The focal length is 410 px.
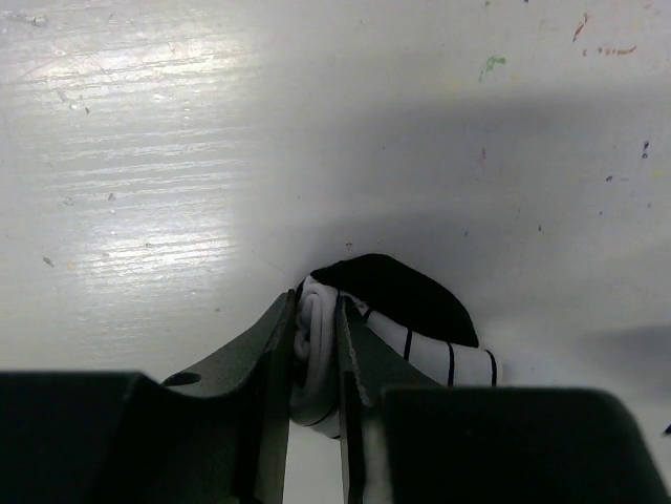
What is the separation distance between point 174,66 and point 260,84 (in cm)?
2.7

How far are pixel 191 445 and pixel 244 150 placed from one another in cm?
11.1

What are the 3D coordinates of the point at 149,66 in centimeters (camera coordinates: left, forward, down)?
(5.9, 12.9, -6.0)

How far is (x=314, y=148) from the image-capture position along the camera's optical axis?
0.141 m

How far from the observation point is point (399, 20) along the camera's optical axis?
13.1cm

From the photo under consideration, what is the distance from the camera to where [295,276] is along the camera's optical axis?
156 millimetres

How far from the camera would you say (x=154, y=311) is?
0.509 feet

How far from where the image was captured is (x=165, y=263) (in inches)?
5.89

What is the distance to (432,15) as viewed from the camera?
0.131 metres

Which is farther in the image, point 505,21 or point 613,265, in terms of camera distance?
point 613,265

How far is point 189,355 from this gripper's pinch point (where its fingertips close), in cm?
5.8

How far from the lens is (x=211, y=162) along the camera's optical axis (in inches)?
5.50

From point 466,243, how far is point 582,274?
0.053 metres

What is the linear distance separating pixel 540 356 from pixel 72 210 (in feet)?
0.634

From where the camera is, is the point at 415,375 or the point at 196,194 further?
the point at 196,194

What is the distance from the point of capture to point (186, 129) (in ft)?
0.446

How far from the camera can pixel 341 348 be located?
0.320 feet

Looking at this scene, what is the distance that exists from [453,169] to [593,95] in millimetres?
56

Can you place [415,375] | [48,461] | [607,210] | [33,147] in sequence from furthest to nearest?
[607,210]
[33,147]
[415,375]
[48,461]

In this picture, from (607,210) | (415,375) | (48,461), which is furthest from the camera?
(607,210)

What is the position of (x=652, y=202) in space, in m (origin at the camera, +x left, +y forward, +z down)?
(-0.125, 0.159, -0.021)

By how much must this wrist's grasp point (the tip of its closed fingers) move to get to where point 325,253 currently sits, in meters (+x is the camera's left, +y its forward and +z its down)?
(-0.003, 0.005, -0.018)

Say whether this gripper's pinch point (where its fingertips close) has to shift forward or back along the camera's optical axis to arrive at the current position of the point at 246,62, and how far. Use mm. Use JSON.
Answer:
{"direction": "back", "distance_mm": 18}

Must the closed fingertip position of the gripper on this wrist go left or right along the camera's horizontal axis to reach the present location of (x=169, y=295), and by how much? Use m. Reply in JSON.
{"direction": "left", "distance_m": 0.056}

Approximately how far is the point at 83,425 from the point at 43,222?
0.139 m

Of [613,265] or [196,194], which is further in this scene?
[613,265]

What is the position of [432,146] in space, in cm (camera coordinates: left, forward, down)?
(-3.5, 14.5, -3.8)
